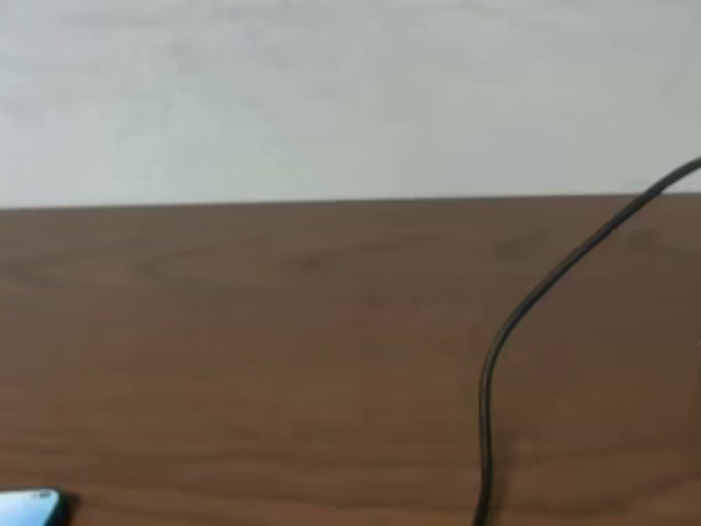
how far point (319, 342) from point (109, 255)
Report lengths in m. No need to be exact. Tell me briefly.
Looks like 0.21 metres.
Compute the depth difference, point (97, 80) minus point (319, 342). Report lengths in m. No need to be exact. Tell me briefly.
Roughly 0.16 metres.
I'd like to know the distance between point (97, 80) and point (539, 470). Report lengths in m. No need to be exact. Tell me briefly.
Roughly 0.44 metres.
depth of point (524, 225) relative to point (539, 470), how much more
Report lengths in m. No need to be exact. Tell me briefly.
0.22 metres behind.
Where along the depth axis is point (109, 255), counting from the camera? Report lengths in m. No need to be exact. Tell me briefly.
Approximately 0.60 metres.
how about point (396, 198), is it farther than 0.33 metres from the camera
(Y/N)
Y
